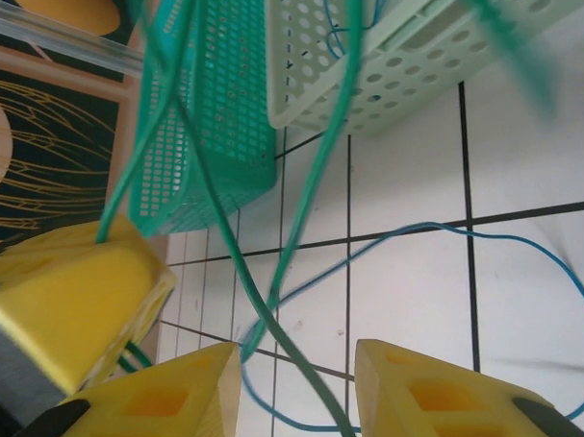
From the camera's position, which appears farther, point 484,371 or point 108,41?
point 108,41

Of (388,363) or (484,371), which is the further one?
(484,371)

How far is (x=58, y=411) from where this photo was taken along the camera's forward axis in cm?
6.1

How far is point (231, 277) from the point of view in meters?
0.46

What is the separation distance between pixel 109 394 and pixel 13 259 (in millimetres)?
81

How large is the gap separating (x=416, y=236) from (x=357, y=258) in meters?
0.05

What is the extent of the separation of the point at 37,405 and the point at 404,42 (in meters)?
0.20

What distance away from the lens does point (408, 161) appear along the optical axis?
0.25 meters

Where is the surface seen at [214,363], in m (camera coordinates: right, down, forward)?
(-0.016, 0.030, 0.077)

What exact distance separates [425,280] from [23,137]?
75.1cm

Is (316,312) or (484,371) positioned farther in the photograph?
(316,312)

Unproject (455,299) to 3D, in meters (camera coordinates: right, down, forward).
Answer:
(0.091, 0.045, 0.211)

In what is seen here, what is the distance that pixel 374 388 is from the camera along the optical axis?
73 mm

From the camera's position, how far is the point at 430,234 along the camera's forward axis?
0.23 meters

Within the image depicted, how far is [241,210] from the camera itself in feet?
1.51

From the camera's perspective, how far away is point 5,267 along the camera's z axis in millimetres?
114

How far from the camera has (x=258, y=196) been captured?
418mm
